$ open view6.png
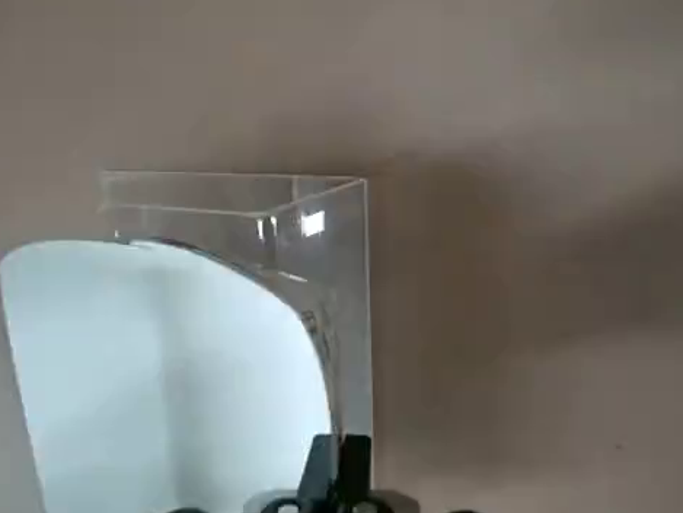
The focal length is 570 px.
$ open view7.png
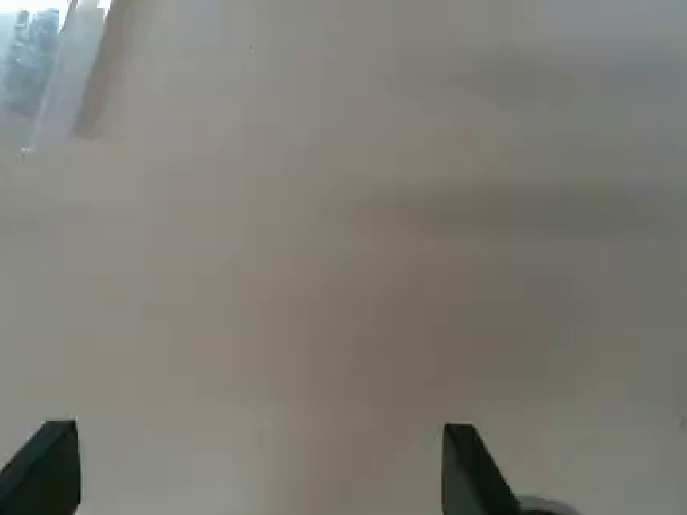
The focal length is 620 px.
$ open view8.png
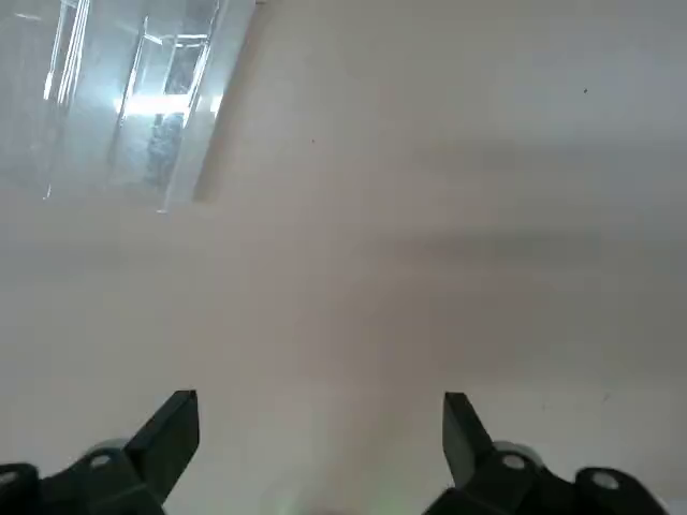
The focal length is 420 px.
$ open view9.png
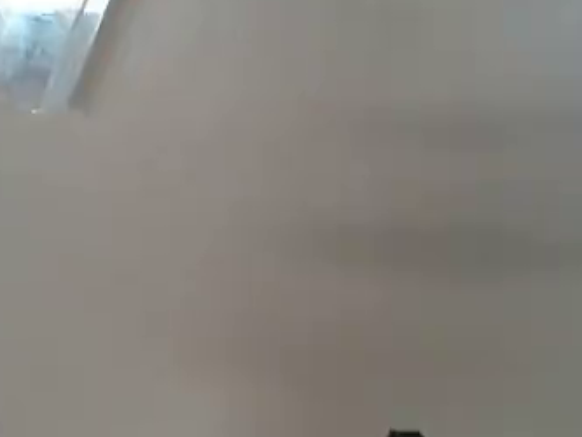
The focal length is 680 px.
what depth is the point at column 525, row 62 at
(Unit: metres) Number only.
0.584

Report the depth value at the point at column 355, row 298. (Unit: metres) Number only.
0.630

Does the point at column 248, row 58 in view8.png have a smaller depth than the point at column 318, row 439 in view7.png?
Yes.

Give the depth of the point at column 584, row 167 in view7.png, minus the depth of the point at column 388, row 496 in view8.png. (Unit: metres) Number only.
-0.123

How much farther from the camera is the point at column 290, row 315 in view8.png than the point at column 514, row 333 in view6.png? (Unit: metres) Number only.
0.314

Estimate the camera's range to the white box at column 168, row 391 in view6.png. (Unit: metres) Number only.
0.194

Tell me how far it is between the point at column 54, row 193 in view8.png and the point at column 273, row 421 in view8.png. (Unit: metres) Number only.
0.412

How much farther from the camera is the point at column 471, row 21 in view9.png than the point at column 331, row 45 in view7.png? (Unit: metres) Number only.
0.109

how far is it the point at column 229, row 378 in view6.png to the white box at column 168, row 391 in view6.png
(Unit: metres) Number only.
0.025

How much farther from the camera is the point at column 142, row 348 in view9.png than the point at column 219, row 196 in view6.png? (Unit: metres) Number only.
0.365

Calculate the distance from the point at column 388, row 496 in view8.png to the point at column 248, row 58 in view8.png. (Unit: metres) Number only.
0.626

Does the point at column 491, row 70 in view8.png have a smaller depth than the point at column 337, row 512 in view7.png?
Yes.

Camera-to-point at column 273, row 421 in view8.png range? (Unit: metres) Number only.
0.595

